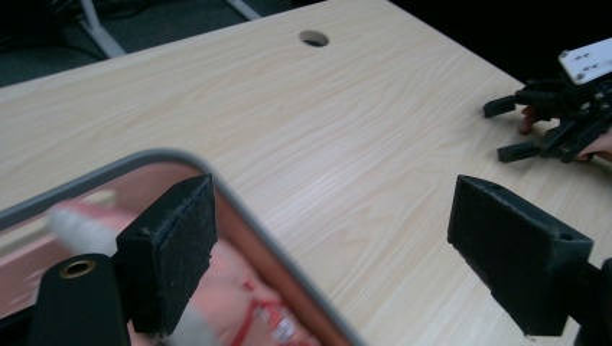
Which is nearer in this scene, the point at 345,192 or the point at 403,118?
the point at 345,192

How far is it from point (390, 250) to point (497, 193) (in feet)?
0.758

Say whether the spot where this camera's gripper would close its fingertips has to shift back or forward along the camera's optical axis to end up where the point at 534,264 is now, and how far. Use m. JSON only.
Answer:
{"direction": "back", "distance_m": 0.046}

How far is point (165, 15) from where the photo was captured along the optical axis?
1556 mm

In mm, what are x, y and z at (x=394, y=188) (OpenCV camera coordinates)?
(98, 16, 346)

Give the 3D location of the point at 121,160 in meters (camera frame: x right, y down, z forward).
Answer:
(-0.116, -0.008, 0.196)

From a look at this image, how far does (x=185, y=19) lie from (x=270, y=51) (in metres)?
1.379

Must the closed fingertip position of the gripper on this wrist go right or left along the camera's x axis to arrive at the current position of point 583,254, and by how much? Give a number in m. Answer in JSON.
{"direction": "right", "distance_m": 0.047}

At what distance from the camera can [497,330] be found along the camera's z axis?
0.273m

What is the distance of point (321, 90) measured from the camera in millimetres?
424

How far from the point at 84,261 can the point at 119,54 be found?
155.1 cm

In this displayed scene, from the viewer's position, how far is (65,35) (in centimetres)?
134.5

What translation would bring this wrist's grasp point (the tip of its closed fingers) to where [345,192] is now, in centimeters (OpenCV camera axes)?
(3.2, 1.3, 21.6)

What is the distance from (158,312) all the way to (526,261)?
8.1cm

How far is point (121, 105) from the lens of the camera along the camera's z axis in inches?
13.46

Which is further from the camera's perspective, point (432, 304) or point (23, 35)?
point (23, 35)

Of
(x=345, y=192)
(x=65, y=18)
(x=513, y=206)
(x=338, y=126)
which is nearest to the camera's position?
(x=513, y=206)

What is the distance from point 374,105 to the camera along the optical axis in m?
0.427

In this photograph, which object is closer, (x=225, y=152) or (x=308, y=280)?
(x=308, y=280)

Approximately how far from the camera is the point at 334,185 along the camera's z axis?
1.092ft

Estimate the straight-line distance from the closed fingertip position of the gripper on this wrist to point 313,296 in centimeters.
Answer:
8.4

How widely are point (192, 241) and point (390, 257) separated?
250 millimetres

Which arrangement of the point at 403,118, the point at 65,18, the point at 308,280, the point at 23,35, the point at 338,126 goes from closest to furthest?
the point at 308,280, the point at 338,126, the point at 403,118, the point at 23,35, the point at 65,18

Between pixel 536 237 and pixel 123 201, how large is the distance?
0.755 feet

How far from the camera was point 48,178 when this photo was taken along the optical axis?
0.277m

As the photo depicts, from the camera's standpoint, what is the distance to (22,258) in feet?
0.618

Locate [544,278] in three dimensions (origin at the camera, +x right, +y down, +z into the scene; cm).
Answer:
(5.0, 2.2, 6.6)
